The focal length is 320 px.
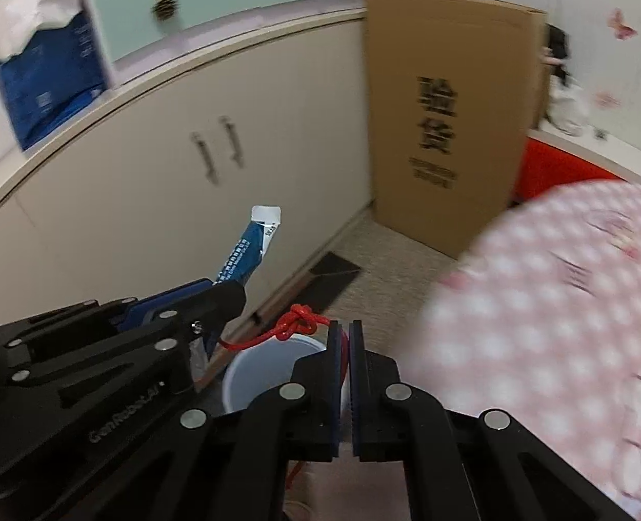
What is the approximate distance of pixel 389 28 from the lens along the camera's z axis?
62.5 cm

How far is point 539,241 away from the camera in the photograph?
16.8 centimetres

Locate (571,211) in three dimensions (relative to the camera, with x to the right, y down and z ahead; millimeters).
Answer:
(187, -35, 180)

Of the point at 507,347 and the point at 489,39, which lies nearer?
the point at 507,347

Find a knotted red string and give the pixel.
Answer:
[291,327]

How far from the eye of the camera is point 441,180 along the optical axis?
866 millimetres

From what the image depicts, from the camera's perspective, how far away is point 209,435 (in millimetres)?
64

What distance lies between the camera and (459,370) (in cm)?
12.9

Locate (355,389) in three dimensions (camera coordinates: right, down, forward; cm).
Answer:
(0.9, 3.6, 8.3)

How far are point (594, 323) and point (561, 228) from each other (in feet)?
0.249

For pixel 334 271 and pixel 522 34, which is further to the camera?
pixel 334 271

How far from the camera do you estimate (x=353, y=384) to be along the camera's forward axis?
8.5 cm

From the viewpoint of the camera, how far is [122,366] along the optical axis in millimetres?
72

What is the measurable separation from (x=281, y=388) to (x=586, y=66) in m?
1.466

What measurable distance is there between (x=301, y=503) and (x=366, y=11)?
4.091 ft

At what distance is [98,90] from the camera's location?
474mm

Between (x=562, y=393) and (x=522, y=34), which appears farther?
(x=522, y=34)

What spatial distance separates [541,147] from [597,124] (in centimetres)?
41.4
